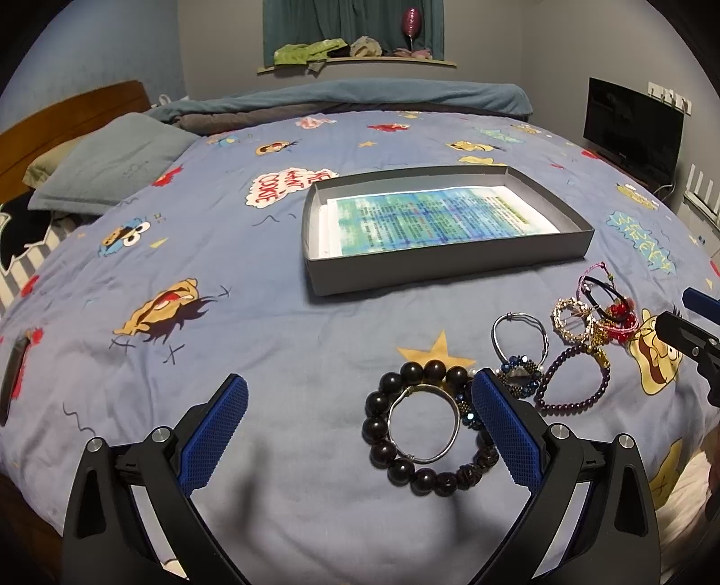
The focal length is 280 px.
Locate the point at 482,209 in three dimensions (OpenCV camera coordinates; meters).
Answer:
(0.153, -0.111, 0.312)

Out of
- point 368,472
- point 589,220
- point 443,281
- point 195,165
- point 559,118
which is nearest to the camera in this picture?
point 368,472

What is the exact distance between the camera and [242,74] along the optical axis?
1528 millimetres

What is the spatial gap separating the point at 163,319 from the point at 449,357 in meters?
0.239

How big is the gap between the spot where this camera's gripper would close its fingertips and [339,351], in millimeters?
54

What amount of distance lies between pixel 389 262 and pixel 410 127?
2.352ft

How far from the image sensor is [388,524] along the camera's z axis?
4.42 inches

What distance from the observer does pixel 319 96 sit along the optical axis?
3.036 feet

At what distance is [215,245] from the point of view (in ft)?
0.996

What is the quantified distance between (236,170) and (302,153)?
150mm

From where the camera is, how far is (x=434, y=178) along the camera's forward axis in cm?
35.2

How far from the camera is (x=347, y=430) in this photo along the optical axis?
149mm

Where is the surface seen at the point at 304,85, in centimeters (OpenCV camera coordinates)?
(-24.1, -92.2, 93.1)

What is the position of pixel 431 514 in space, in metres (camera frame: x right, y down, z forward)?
(0.039, 0.118, 0.114)

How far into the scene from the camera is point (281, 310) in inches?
8.64

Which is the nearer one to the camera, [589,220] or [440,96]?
[589,220]

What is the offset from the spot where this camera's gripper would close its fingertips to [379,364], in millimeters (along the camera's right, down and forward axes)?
(13, 8, 45)

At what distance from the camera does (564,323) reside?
17.3 cm

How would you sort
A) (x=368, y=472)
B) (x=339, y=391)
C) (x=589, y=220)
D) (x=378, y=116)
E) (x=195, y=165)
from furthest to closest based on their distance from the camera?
1. (x=378, y=116)
2. (x=195, y=165)
3. (x=589, y=220)
4. (x=339, y=391)
5. (x=368, y=472)

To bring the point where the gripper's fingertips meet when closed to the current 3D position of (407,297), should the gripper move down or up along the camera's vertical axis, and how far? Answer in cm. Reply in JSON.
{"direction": "up", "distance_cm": 3.5}

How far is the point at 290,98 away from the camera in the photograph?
0.914m

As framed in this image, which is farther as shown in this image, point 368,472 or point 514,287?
point 514,287

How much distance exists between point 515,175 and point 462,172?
83 mm

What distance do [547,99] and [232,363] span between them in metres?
2.524

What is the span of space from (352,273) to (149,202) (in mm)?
515

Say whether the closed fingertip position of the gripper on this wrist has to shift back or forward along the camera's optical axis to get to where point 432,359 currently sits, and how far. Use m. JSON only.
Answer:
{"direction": "forward", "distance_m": 0.046}

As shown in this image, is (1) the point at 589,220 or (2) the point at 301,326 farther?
(1) the point at 589,220
